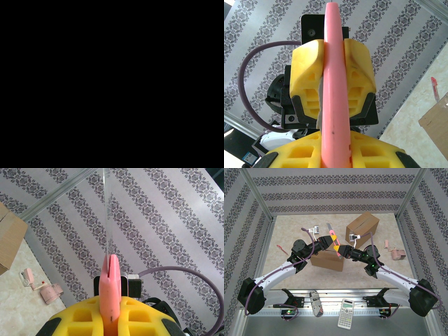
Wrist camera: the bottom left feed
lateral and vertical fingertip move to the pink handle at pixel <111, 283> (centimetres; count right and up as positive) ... (0, 3)
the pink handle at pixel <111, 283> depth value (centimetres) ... 6
